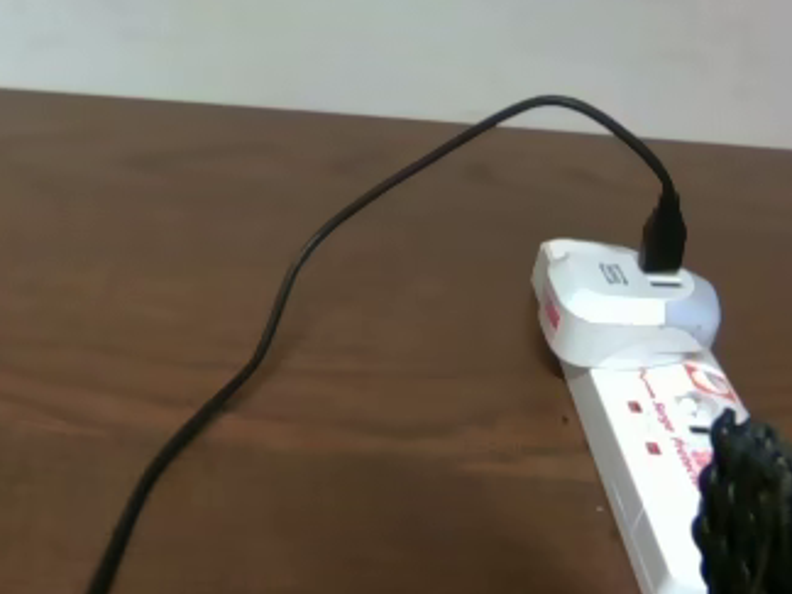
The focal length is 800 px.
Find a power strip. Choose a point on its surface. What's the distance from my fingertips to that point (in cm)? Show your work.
Where the fingertips would meet: at (291, 519), depth ≈ 9.5 cm
Power strip: at (629, 321), depth ≈ 32.4 cm
Forward = object depth - fingertip depth = 32.4 - 9.5 = 22.9 cm
Right of the fingertips ≈ 13.8 cm
Down from the fingertips ≈ 0.3 cm
Total distance = sqrt(forward^2 + right^2 + down^2) = sqrt(22.9^2 + 13.8^2 + 0.3^2) = 26.7 cm
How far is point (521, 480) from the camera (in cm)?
31.3
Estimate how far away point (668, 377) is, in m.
0.327
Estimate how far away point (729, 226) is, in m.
0.492
